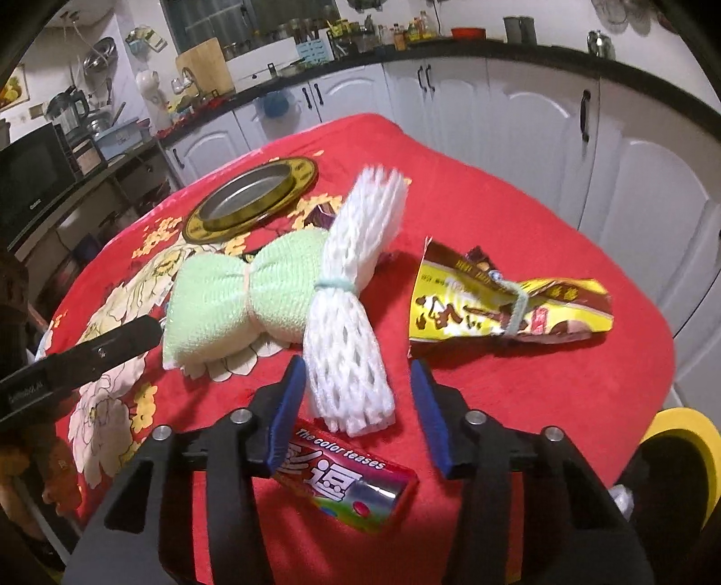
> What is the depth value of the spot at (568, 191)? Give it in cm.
Approximately 52.5 cm
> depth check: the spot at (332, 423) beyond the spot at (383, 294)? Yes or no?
No
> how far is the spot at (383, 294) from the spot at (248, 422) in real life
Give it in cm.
Approximately 12.0 cm
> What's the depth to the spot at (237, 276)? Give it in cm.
Approximately 16.2 cm
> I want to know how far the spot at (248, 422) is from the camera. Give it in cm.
Approximately 7.2 cm
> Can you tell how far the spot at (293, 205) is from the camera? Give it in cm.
Approximately 27.8 cm
